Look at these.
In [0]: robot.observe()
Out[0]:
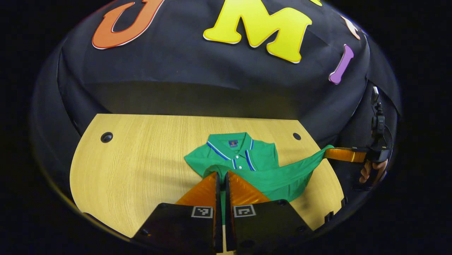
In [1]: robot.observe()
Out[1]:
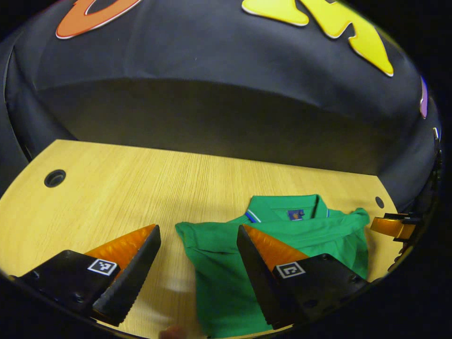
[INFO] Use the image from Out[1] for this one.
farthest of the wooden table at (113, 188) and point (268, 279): The wooden table at (113, 188).
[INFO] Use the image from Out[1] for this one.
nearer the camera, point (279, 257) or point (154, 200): Point (279, 257).
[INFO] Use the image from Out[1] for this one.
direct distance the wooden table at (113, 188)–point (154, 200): 93 mm.
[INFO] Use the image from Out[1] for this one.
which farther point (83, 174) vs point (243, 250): Point (83, 174).
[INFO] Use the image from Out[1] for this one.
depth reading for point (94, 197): 203 mm.
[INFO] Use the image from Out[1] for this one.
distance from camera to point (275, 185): 322 mm.
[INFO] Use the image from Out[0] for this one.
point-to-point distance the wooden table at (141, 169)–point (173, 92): 298 mm.
